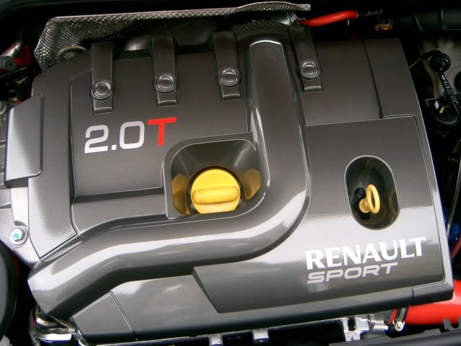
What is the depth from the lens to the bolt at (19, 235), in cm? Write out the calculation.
Edge pixels: (18, 226), (18, 244)
Actual size parallel to the image plane ≈ 2.2 cm
Size in the image = 244 - 226 = 18 px
Focal length ≈ 520 px
Depth = focal length * actual size / size in the image = 520 * 2.2 / 18 = 63.6 cm
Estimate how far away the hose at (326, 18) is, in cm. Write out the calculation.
Edge pixels: (301, 24), (357, 12)
Actual size parallel to the image plane ≈ 8.3 cm
Size in the image = sqrt((357 - 301)^2 + (24 - 12)^2) = 57 px
Depth = focal length * actual size / size in the image = 520 * 8.3 / 57 = 75.7 cm
